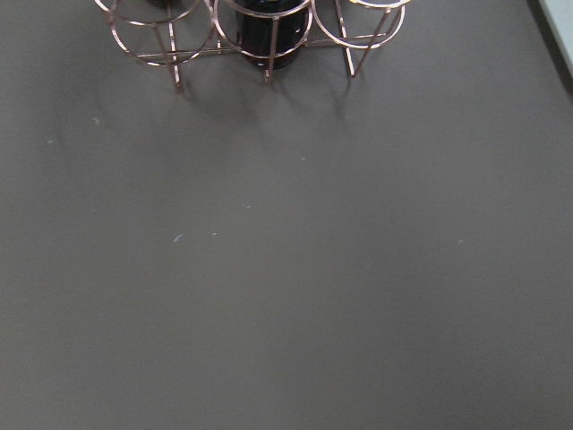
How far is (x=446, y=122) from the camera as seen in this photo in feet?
1.437

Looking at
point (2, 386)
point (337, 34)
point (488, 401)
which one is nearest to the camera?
point (2, 386)

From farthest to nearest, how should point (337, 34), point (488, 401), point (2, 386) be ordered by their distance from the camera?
point (337, 34)
point (488, 401)
point (2, 386)

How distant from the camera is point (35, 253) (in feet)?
1.245

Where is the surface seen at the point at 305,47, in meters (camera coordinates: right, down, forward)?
(0.020, -0.178, 0.436)

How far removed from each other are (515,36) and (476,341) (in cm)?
33.5

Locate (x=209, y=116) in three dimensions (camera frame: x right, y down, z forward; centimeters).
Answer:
(-7.7, -10.1, 41.5)

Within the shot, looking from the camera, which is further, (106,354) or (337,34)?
(337,34)

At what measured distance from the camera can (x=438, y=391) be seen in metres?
0.398

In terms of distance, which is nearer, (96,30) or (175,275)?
(175,275)

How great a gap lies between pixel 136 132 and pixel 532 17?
45.0 cm

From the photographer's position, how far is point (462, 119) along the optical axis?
44.0cm

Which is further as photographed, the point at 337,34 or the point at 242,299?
the point at 337,34

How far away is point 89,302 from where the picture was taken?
37.9 centimetres

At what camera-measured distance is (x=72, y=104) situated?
403mm

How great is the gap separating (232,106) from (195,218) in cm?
11.9

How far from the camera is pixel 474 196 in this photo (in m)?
0.429

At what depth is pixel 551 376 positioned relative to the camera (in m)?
0.411

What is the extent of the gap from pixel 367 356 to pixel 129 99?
33.9 cm

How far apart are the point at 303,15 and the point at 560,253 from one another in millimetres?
349

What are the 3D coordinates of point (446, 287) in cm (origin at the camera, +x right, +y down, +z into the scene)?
(15.8, 6.9, 41.3)

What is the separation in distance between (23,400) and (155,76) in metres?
0.321

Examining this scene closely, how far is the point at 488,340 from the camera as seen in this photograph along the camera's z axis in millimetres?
410
